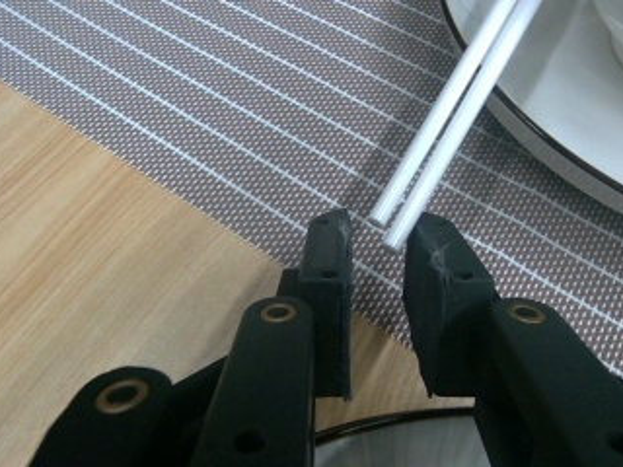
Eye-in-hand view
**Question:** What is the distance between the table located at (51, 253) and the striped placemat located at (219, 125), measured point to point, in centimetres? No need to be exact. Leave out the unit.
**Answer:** 7

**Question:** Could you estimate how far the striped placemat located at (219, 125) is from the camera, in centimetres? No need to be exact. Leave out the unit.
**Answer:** 15

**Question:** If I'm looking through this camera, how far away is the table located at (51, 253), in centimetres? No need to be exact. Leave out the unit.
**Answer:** 13

